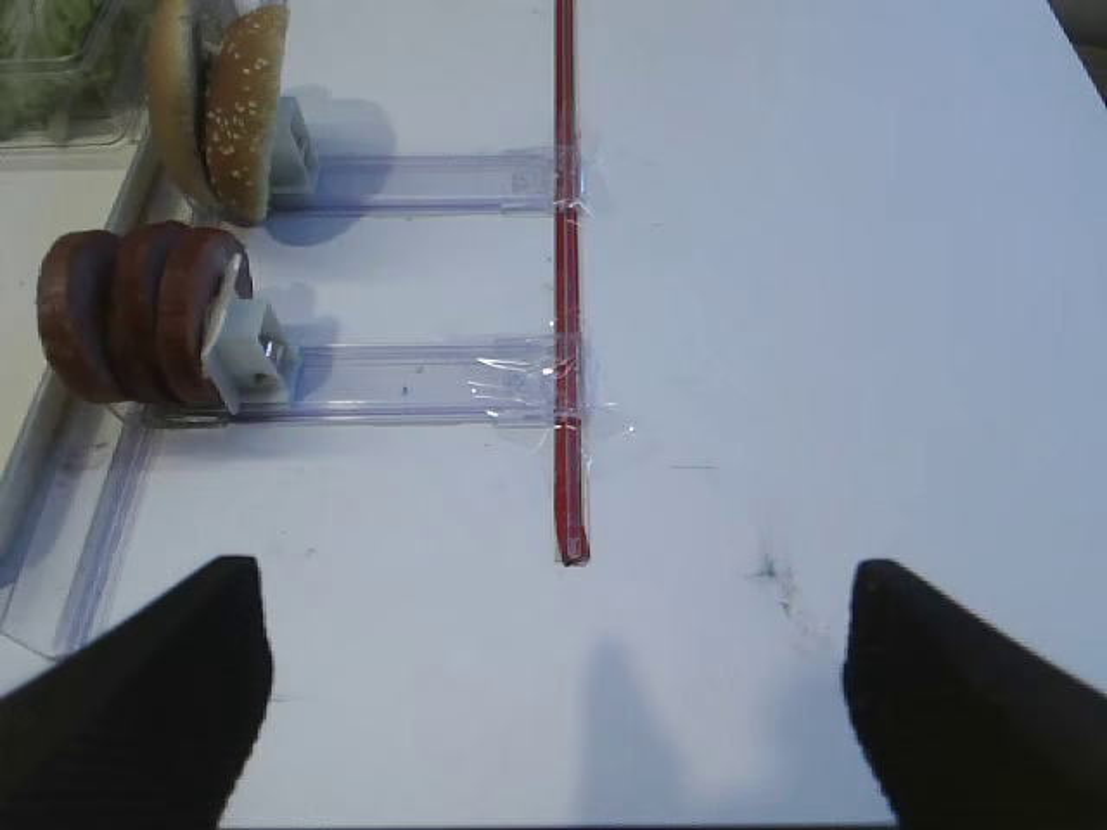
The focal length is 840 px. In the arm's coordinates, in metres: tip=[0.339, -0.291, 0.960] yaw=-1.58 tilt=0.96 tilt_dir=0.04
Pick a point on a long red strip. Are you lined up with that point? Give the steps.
Long red strip: pixel (566, 223)
Where the gripper would land, going straight down: (585, 796)
Error right in the image ≈ -0.006 m
Error up in the image ≈ 0.238 m
Image right, in the arm's axes = (cos(yaw), sin(yaw)) = (cos(-1.58), sin(-1.58)) = (-0.009, -1.000)
Image up, in the arm's axes = (-sin(yaw), cos(yaw)) = (1.000, -0.009)
Move = error right × image right + error up × image up = -0.006 × (-0.009, -1.000) + 0.238 × (1.000, -0.009) = (0.238, 0.004) m
Target = tip + move = (0.339, -0.291) + (0.238, 0.004) = (0.577, -0.287) m
Length of the move = √(0.238² + 0.004²) = 0.238 m
Lined up (within 0.02 m)? 0.238 ≥ 0.02, so no
